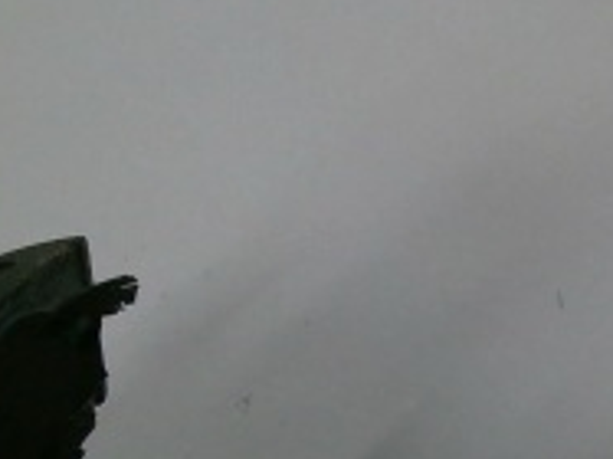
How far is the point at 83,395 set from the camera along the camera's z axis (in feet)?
0.29

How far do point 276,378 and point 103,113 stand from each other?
8.5 centimetres

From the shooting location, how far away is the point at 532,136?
0.521 feet

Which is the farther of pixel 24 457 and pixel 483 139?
pixel 483 139

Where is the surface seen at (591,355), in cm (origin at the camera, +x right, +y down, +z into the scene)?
(5.6, 2.5, 13.3)

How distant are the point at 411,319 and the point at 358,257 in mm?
18

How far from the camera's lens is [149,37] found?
19.7 centimetres

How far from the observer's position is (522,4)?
0.18 m

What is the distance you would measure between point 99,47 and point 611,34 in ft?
0.43

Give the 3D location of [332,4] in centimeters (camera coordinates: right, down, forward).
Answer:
(0.8, -5.9, 19.0)

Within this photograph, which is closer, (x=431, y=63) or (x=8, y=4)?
(x=431, y=63)

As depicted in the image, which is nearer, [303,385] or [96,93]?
[303,385]

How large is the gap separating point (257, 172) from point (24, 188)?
0.188 feet

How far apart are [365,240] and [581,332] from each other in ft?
0.16

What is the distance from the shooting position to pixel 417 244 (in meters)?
0.15

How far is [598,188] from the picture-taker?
14.9cm

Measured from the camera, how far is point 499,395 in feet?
0.44

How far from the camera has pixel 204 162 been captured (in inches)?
6.84

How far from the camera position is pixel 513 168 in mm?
156

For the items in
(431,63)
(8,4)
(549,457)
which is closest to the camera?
(549,457)

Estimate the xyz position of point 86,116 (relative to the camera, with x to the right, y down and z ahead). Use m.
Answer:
(-0.054, -0.028, 0.188)

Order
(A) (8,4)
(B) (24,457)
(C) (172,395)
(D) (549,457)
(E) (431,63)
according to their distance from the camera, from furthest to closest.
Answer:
(A) (8,4) > (E) (431,63) > (C) (172,395) > (D) (549,457) > (B) (24,457)
